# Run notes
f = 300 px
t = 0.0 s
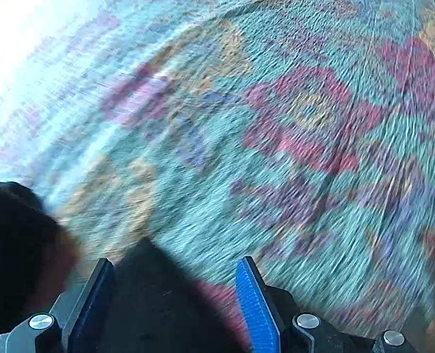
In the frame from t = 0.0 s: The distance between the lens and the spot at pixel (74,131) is 23.9 centimeters.
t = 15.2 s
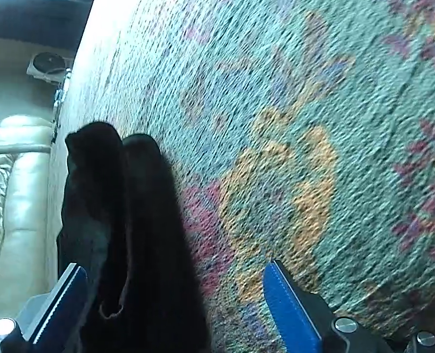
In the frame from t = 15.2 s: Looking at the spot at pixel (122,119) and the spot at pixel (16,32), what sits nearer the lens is the spot at pixel (122,119).
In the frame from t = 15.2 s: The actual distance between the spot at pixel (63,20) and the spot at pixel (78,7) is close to 27.2 centimeters.
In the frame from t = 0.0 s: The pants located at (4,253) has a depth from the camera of 15.5 centimeters.
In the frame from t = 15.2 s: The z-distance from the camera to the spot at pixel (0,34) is 278.0 centimeters.
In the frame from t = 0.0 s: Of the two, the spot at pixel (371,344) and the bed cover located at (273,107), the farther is the bed cover located at (273,107).
